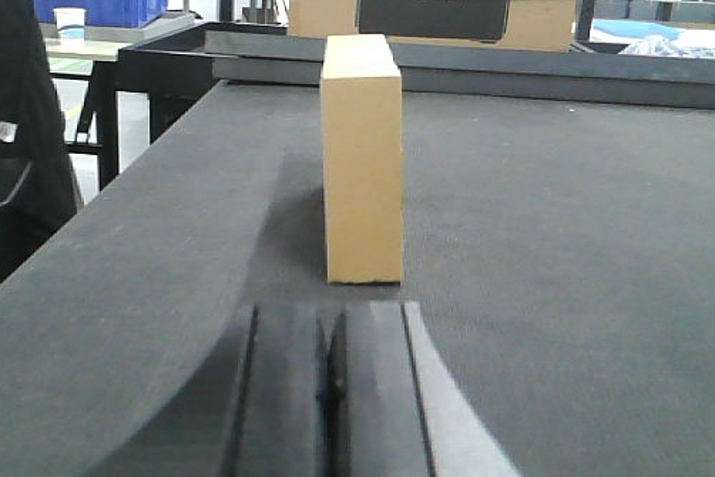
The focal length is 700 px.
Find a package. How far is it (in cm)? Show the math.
Location: (361, 158)
Opposite edges: (323, 160), (402, 157)
Size in pixels = √((402 - 323)² + (160 - 157)²) = 79 px
Physical size ≈ 5.4 cm
Distance from the camera = focal length × physical size / size in pixels = 700 × 5.4 / 79 = 47.8 cm
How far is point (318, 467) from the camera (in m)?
0.078
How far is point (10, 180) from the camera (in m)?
1.010
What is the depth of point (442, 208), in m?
0.652
